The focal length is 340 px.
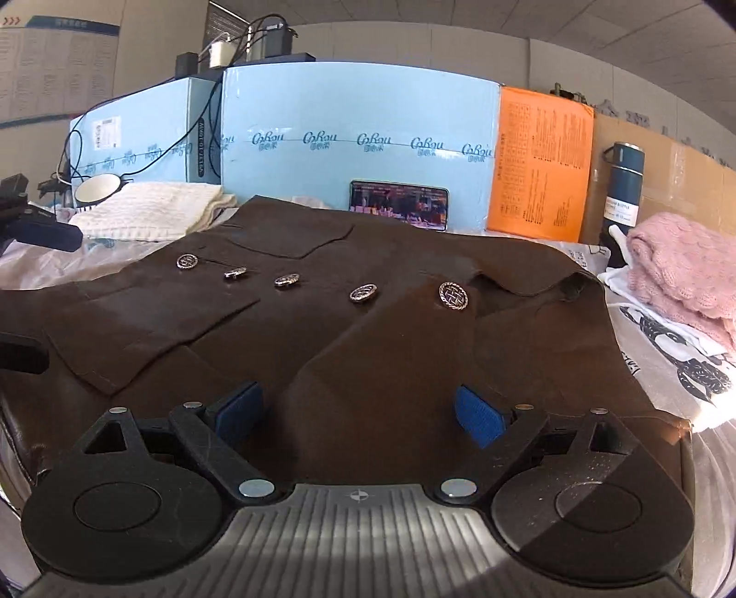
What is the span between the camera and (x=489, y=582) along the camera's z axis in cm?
3.5

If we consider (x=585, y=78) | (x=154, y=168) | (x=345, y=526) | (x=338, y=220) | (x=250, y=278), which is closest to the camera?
(x=345, y=526)

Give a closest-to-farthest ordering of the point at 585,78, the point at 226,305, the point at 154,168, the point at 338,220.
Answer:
the point at 226,305 → the point at 338,220 → the point at 154,168 → the point at 585,78

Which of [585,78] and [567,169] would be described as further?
[585,78]

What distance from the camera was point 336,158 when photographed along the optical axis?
51.2 centimetres

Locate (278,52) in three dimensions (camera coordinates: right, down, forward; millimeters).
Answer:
(-140, -458, 485)

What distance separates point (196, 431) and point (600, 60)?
4954 millimetres

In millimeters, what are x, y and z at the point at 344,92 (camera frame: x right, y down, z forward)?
(-20, -336, 466)

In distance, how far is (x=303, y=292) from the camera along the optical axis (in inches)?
9.77

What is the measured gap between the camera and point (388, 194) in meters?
0.53

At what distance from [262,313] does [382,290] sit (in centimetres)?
8.5

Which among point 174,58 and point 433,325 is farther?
point 174,58

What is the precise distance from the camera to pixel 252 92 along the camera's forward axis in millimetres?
462

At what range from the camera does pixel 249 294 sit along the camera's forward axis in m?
0.24

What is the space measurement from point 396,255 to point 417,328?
0.16 metres

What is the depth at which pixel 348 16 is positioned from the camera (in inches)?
117.54

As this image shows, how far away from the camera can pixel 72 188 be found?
0.62m

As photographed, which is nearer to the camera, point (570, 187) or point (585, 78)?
point (570, 187)

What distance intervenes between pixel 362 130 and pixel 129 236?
14.98 inches

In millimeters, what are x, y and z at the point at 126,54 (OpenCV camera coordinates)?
(-1782, -1944, 1655)

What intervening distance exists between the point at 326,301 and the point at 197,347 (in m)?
0.09

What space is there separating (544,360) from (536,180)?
0.49 metres

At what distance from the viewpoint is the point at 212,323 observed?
0.19 meters
